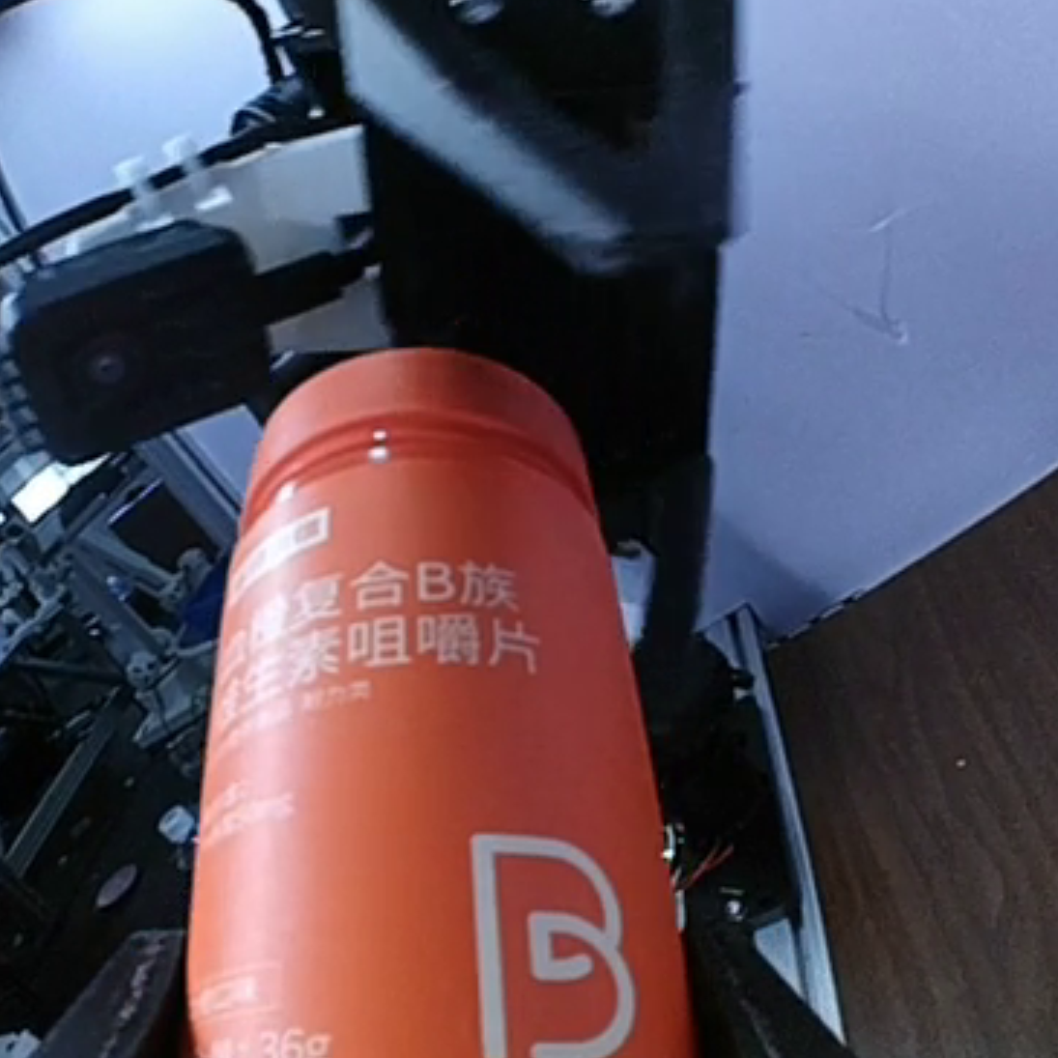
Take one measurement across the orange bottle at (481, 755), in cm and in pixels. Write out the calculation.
True size ≈ 4.5 cm
Edge pixels: (210, 755), (644, 755)
Apparent size = 644 - 210 = 434 px
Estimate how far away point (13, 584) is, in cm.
407.2
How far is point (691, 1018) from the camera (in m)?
0.078
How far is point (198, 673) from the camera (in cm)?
138.1
